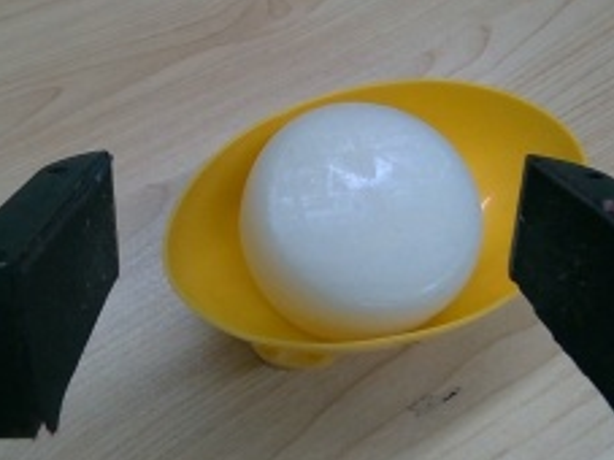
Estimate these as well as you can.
How far is the white ball from me, looking through this camera? Use inches. Roughly is fine.
That's 6 inches.
Is the white ball's width under 1.1 inches?
no
What's the z-distance of the small yellow plastic footed bowl from the camera? Use inches. Roughly is fine.
Looks like 7 inches.
